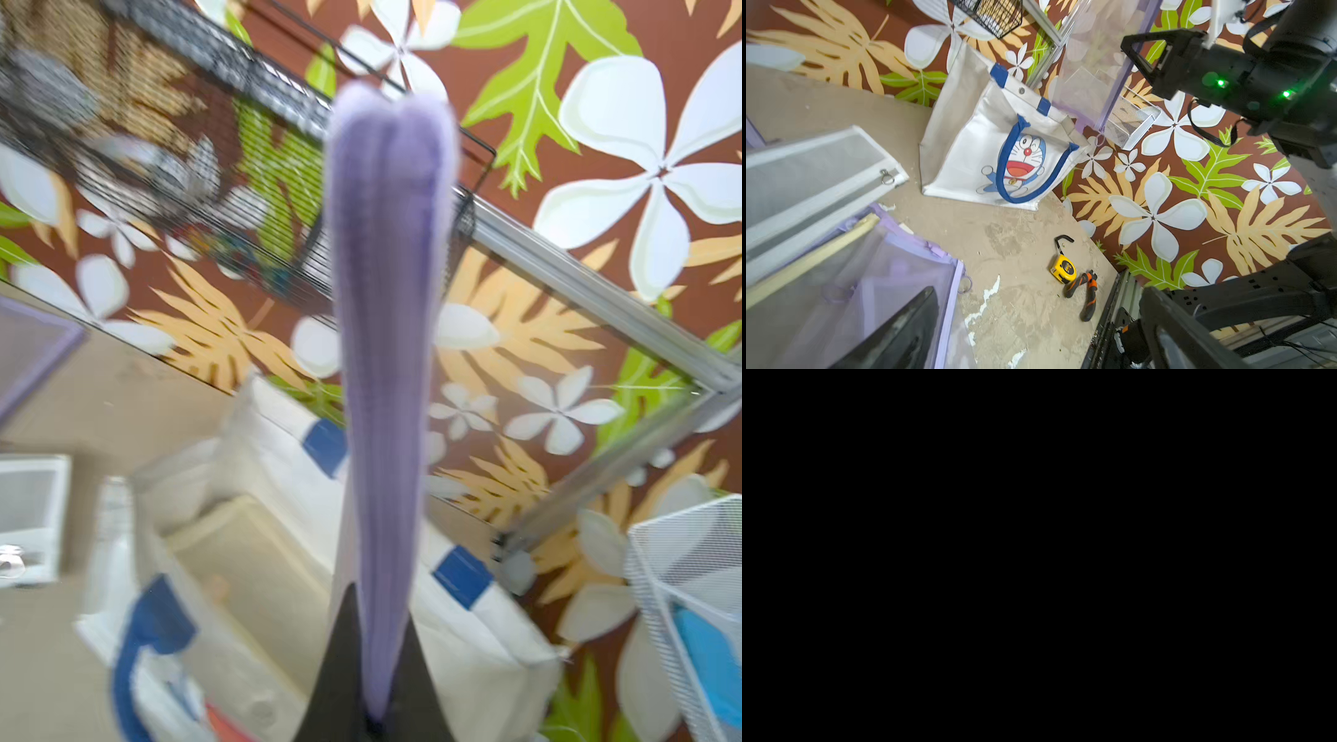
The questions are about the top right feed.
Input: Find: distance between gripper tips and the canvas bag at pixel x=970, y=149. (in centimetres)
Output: 32.3 centimetres.
